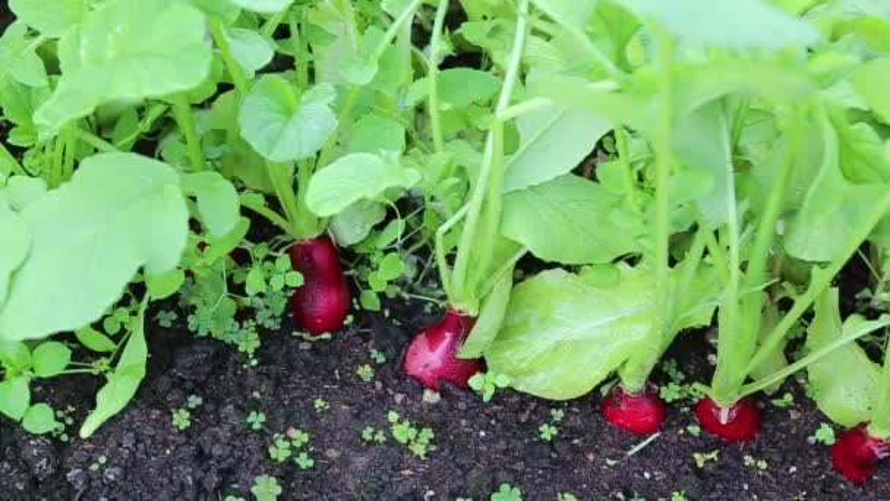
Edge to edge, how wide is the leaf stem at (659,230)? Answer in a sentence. It's about 0.6 centimetres across.
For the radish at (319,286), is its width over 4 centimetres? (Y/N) N.
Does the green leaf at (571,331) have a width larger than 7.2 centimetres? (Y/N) N.
